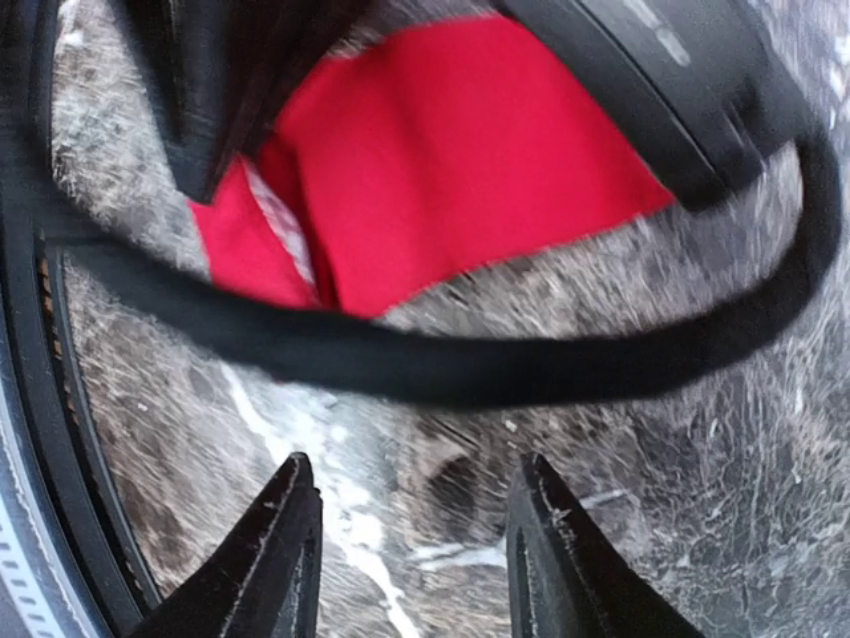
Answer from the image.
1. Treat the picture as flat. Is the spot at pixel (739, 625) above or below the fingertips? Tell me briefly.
The spot at pixel (739, 625) appears below the fingertips in the picture.
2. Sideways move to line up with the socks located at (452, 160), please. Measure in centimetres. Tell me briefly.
Roughly 0.9cm to the right for the socks located at (452, 160).
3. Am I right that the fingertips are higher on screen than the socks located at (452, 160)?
No.
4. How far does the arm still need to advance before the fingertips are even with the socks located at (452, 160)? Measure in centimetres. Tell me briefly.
Something like 7.5cm.
